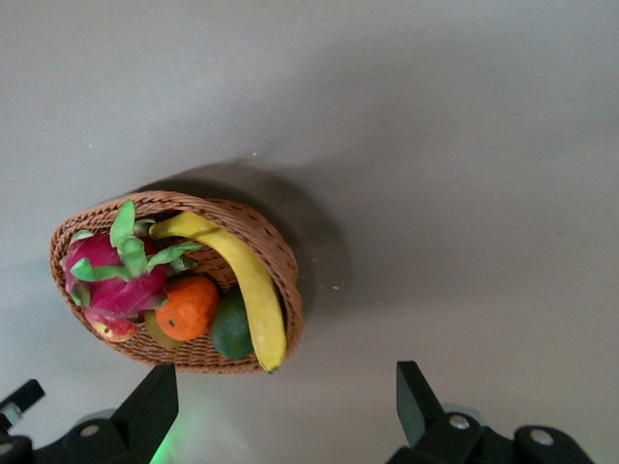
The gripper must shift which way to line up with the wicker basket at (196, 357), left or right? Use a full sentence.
In the photo, the wicker basket at (196, 357) is found to the left of the gripper.
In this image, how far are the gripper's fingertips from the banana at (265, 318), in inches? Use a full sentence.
From the end effector fingertips to the banana at (265, 318) it is 8.2 in.
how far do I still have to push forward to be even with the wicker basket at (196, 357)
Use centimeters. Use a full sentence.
Measured along the approach axis, the fingertips are short of the wicker basket at (196, 357) by 31.3 cm.
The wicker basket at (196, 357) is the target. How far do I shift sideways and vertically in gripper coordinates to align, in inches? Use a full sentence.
The in-plane displacement from the gripper axis to the wicker basket at (196, 357) amounts to 5.4 in to the left and 5.5 in down.
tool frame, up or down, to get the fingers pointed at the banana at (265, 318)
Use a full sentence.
For pointing at the banana at (265, 318), the required vertical shift in the gripper frame is down.
